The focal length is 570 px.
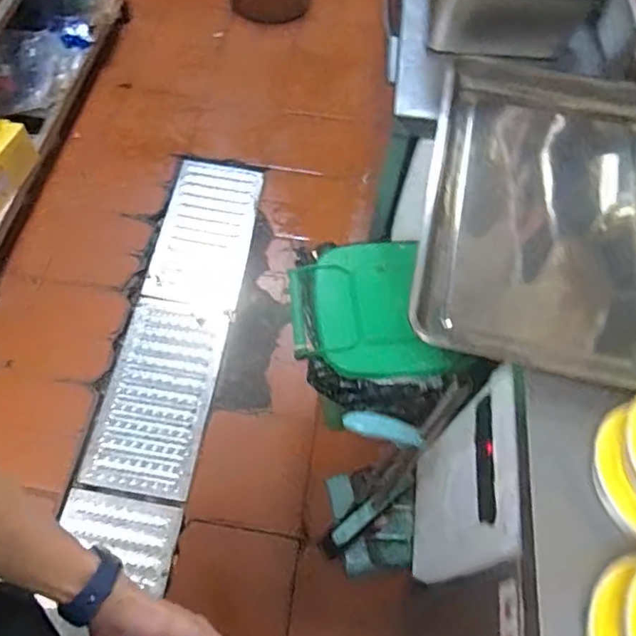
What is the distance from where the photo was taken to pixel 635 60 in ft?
3.446

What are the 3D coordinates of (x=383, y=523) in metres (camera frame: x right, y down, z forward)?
(0.155, 0.500, 1.420)

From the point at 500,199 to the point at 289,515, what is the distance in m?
1.184

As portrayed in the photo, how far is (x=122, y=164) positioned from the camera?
6.480 ft

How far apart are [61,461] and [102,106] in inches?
53.91

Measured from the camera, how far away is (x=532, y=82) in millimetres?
1047

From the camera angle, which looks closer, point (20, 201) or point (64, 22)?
point (20, 201)

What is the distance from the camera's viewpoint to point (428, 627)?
1.394 m

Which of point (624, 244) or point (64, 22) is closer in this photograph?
point (624, 244)

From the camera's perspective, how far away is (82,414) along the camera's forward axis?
5.103ft

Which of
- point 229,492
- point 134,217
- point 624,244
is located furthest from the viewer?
point 134,217

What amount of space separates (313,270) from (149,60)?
5.126ft

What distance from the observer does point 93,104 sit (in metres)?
2.075

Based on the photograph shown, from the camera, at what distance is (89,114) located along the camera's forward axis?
2055mm

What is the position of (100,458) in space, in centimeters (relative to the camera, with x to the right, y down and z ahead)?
(-58.9, 37.6, 149.4)

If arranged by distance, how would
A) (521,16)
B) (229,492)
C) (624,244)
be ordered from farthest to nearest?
(229,492) → (624,244) → (521,16)

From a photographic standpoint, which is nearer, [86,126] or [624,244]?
[624,244]

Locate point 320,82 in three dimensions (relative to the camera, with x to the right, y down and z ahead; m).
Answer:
(0.003, -0.956, 2.266)

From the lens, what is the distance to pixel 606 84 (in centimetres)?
102.9

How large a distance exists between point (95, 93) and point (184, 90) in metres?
0.345

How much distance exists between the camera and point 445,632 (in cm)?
137.5

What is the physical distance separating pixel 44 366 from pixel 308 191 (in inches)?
40.11

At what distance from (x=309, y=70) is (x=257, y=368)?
135.4 cm
